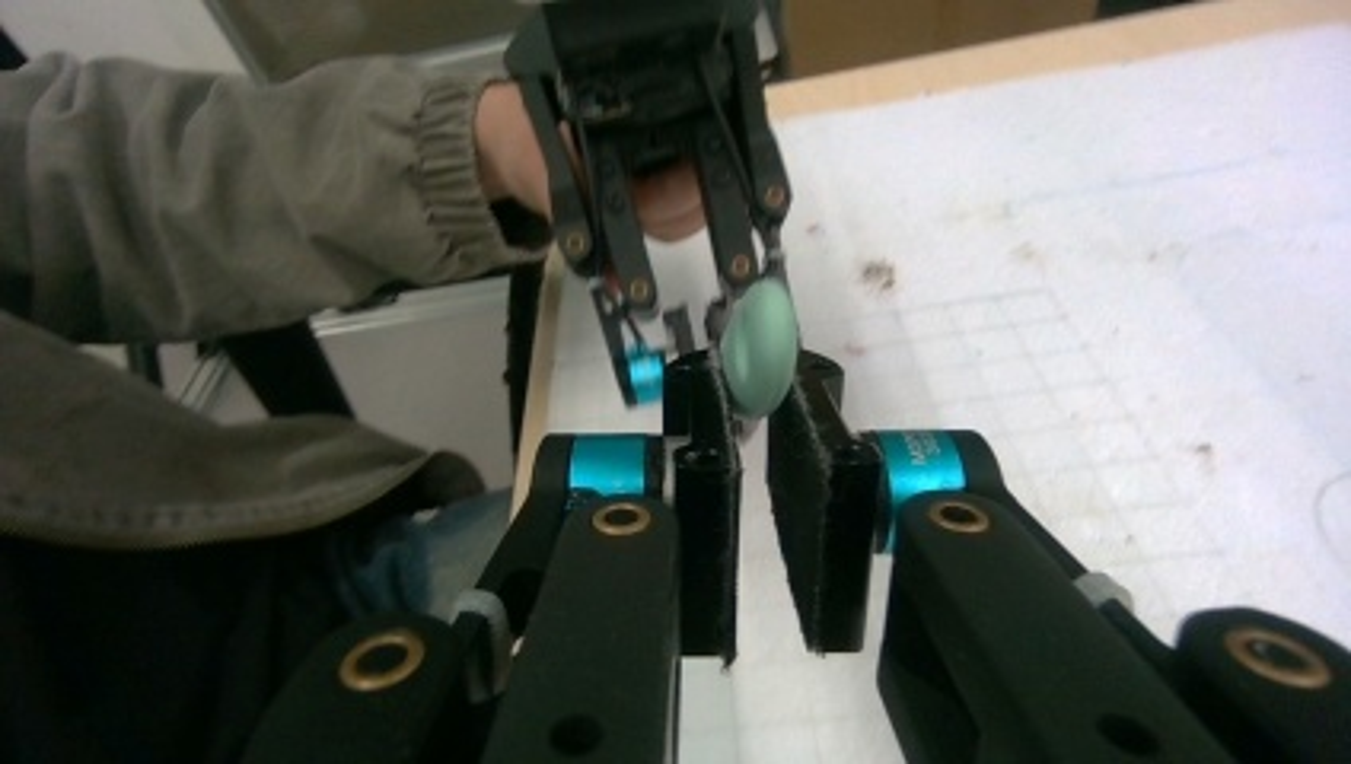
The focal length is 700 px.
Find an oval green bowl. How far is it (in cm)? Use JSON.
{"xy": [759, 354], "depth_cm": 9.4}
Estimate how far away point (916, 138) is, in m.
0.434
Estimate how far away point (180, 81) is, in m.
0.318
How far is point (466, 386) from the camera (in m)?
1.321
